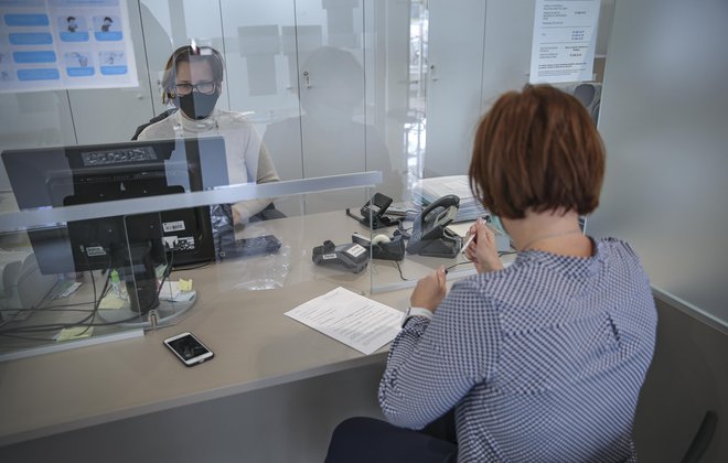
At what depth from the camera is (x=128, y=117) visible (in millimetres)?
2041

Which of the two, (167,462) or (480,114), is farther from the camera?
(167,462)

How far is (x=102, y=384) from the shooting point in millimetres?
1122

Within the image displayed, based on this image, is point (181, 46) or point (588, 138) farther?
point (181, 46)

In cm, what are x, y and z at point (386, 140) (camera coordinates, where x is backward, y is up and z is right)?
(-245, 44, 11)

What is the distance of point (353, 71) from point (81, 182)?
5.89 ft

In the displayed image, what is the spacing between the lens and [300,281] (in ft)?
5.24

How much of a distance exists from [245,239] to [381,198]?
0.51 m

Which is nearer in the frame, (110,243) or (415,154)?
(110,243)

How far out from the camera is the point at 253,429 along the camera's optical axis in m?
1.62

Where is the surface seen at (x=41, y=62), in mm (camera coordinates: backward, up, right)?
(-1623, 545, -1038)

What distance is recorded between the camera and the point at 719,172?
129 centimetres

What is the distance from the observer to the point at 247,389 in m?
1.12

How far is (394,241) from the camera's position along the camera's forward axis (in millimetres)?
1771

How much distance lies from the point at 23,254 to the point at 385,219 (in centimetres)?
117

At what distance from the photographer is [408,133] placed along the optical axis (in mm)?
2480

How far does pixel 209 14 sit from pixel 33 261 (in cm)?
141

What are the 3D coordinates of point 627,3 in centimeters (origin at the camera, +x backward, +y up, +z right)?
(-155, 70, 81)

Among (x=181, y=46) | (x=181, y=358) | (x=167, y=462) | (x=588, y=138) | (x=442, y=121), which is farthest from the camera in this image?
(x=442, y=121)

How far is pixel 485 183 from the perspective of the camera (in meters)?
0.93

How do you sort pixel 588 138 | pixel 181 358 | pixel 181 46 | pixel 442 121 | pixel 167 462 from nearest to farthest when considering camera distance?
1. pixel 588 138
2. pixel 181 358
3. pixel 167 462
4. pixel 181 46
5. pixel 442 121

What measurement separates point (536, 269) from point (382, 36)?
2.14 meters

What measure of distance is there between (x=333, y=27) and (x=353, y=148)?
70cm
